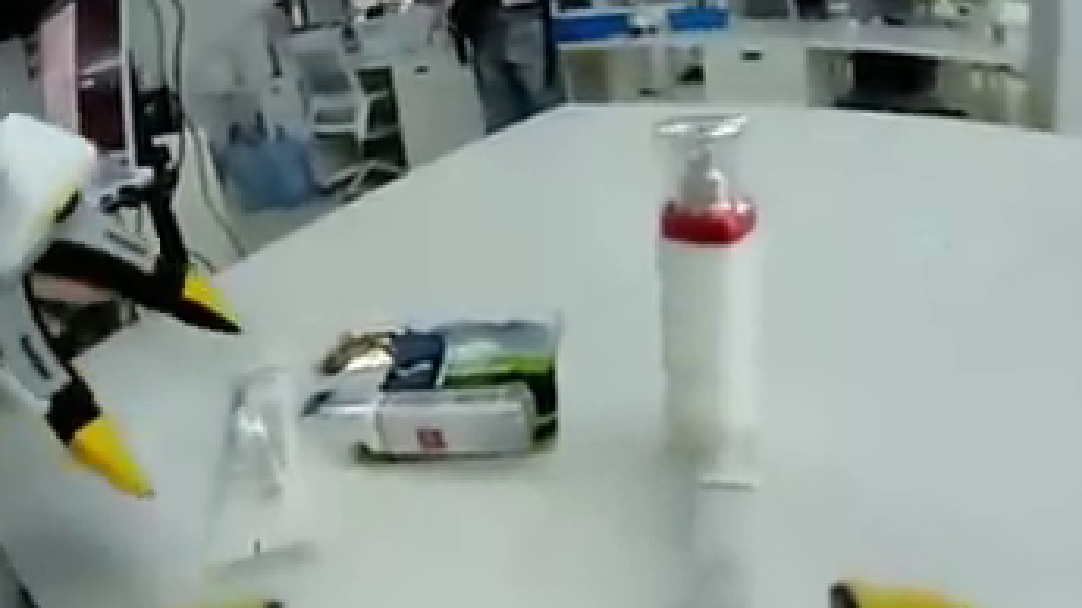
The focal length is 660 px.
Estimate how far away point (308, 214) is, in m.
3.334
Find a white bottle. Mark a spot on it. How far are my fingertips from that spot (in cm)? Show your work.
Where the fingertips would meet: at (610, 580), depth ≈ 12.8 cm
White bottle: at (710, 311), depth ≈ 27.9 cm
Forward = object depth − fingertip depth = 27.9 − 12.8 = 15.1 cm
Right of the fingertips ≈ 5.5 cm
Down from the fingertips ≈ -5.5 cm
Straight-line distance = √(forward² + right² + down²) = √(15.1² + 5.5² + (-5.5)²) = 17.0 cm
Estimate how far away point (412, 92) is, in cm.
297.5
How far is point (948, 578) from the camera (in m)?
0.224
